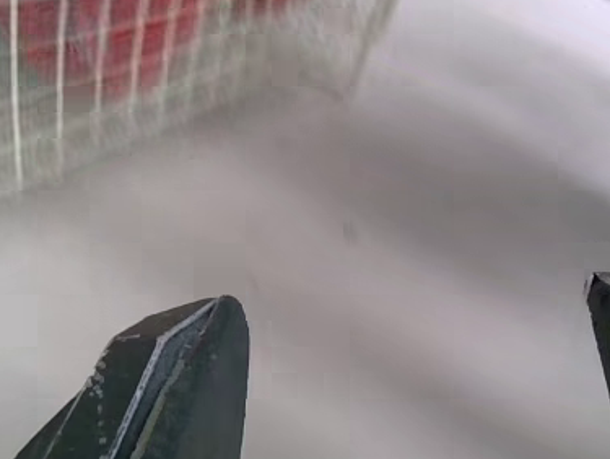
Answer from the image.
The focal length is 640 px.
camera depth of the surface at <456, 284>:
0.227 m.
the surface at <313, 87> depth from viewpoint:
0.310 m.
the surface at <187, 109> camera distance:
0.262 m.
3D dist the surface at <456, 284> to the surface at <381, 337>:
0.046 m.
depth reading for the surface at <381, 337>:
0.196 m.
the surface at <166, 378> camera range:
0.070 m.
